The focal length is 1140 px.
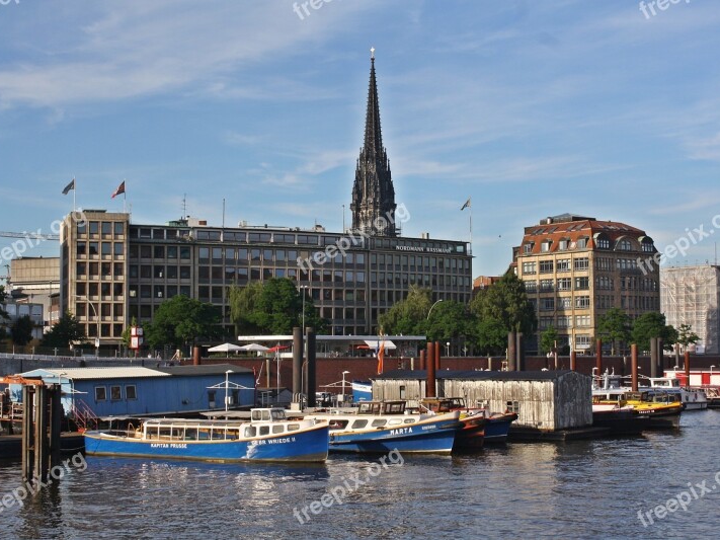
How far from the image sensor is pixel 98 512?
188 ft

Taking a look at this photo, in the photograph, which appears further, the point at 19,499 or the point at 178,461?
the point at 178,461

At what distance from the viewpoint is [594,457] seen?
79654 mm

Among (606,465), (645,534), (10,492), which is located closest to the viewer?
(645,534)

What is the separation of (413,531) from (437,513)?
4.43 meters

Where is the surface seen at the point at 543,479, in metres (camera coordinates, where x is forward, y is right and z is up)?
(67.73, 10.94, -12.51)

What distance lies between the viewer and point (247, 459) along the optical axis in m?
73.8

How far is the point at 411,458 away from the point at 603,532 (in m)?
27.0

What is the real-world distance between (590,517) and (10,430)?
43.1 meters

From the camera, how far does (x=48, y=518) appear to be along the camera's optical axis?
55.7m

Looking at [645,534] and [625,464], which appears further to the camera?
[625,464]

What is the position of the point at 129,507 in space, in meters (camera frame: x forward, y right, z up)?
(58.70, -11.88, -12.19)

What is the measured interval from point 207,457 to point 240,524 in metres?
21.6

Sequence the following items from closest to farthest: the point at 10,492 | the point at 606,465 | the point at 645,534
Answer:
the point at 645,534 → the point at 10,492 → the point at 606,465

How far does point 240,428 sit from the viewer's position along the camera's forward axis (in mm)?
74865

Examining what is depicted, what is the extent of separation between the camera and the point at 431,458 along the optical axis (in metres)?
77.8

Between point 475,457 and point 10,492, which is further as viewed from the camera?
point 475,457

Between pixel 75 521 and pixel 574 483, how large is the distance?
28.5 meters

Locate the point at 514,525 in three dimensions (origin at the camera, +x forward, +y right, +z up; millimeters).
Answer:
(53653, 7320, -12059)

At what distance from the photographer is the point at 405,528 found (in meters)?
53.2

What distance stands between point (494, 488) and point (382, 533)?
1338 cm

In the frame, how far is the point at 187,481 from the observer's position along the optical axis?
6746 centimetres

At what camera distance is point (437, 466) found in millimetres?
73624
